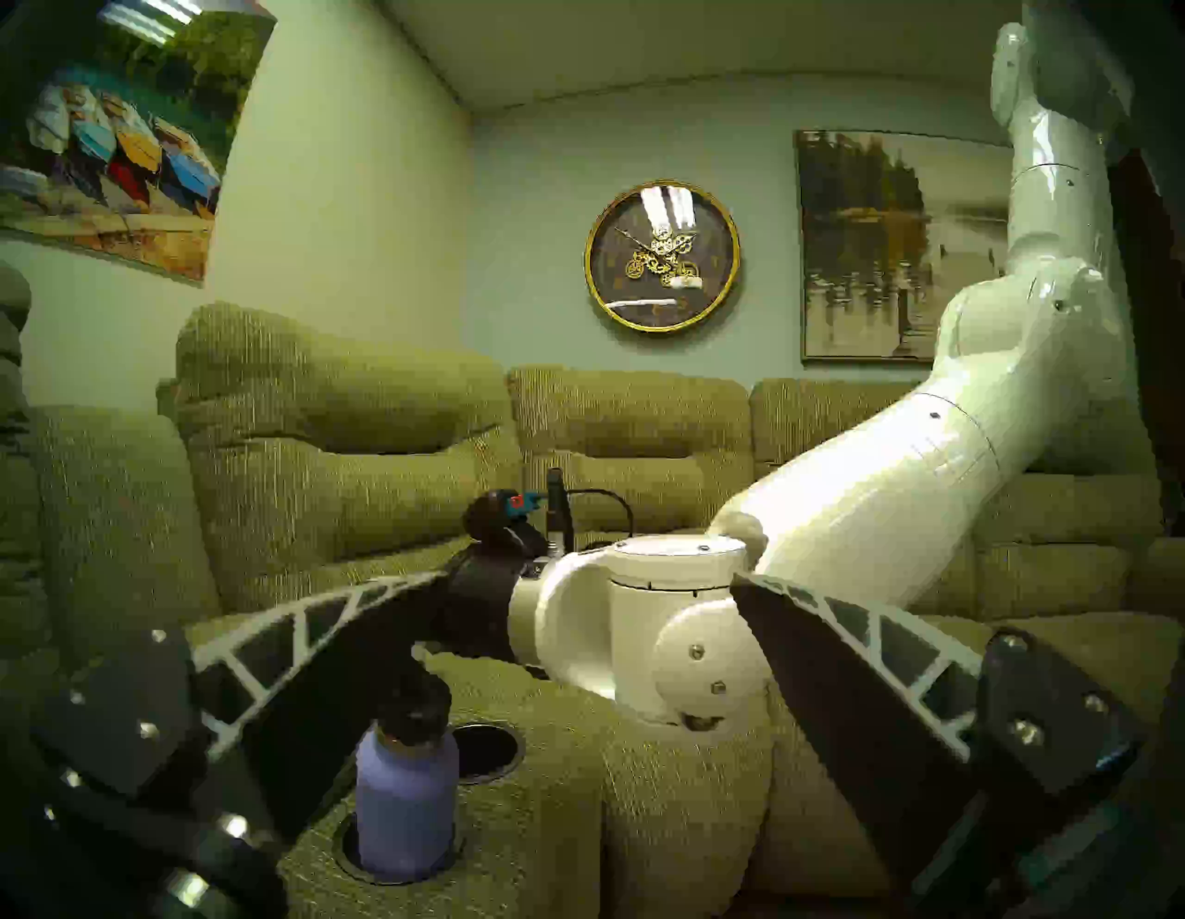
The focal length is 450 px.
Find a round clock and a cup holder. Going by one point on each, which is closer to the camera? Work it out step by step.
Round clock: at (664, 247), depth ~ 169.0 cm
Cup holder: at (491, 748), depth ~ 45.6 cm
Comparison: 45.6 < 169.0
Closer: cup holder
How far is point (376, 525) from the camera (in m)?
0.819
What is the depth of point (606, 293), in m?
1.769
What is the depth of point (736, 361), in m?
1.676
